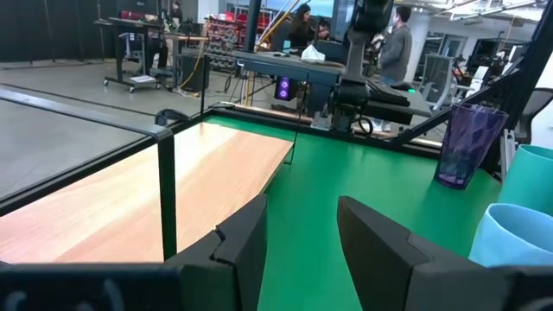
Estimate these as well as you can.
Would shoving the blue mug at column 513, row 238 rightward bring it closer to the middle of the picture? No.
If the robot shifts sideways to the camera's left, does it go toward or away from the blue mug at column 513, row 238? Away from.
Towing the teal cup at column 527, row 190 and the blue mug at column 513, row 238 away from the lens together, is the teal cup at column 527, row 190 the trailing one? No.
Gust hitting the teal cup at column 527, row 190 on its outward-facing side: would it move right or left in the photo? Left.
If a banner gradually covered the image from the top down, which of the teal cup at column 527, row 190 or the blue mug at column 513, row 238 would be hidden first? The teal cup.
